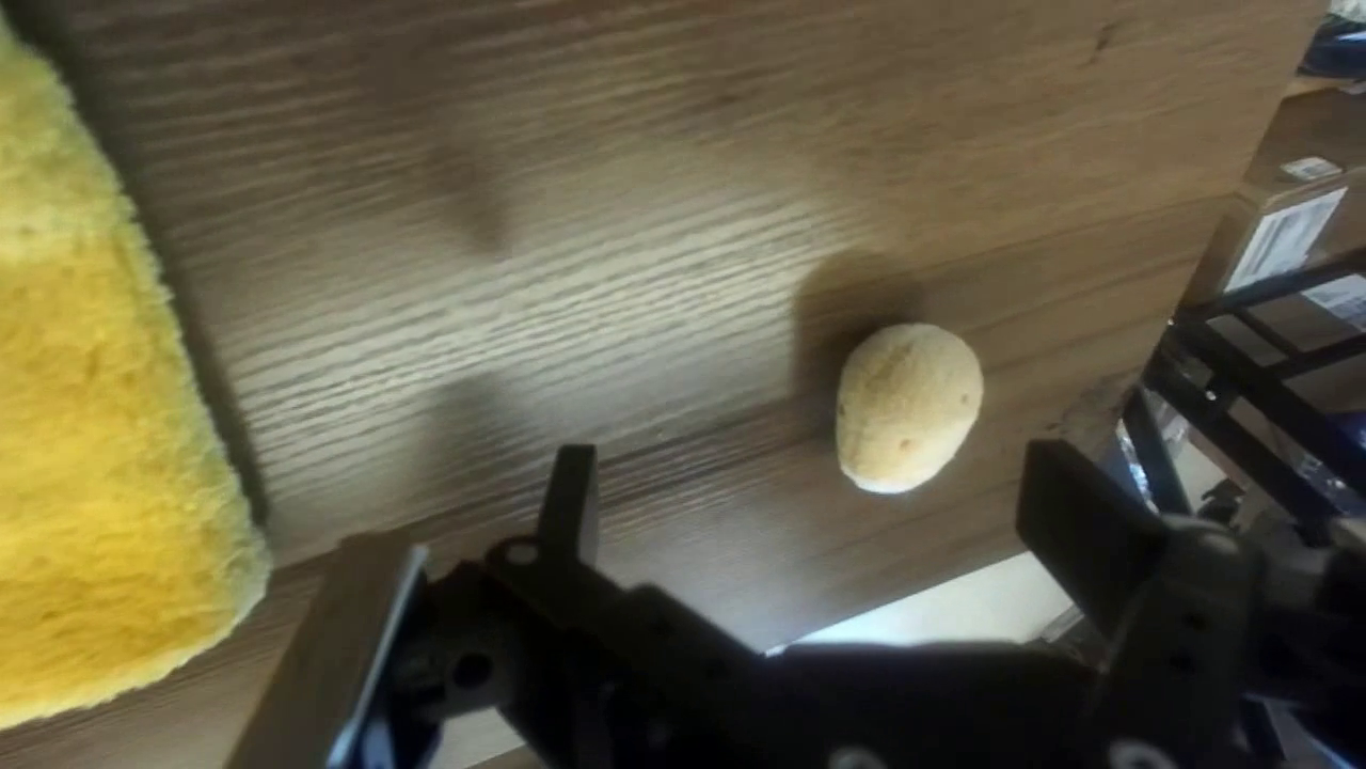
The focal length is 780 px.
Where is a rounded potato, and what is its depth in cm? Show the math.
Pixel: (908, 412)
Edges: (836, 405), (979, 412)
Apparent size = sqrt((979 - 836)^2 + (412 - 405)^2) = 143 px
Real size ≈ 4.0 cm
Depth = focal length * real size / apparent size = 780 * 4.0 / 143 = 21.8 cm
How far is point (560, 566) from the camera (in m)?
0.110
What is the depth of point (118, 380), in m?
0.148
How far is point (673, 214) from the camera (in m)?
0.172
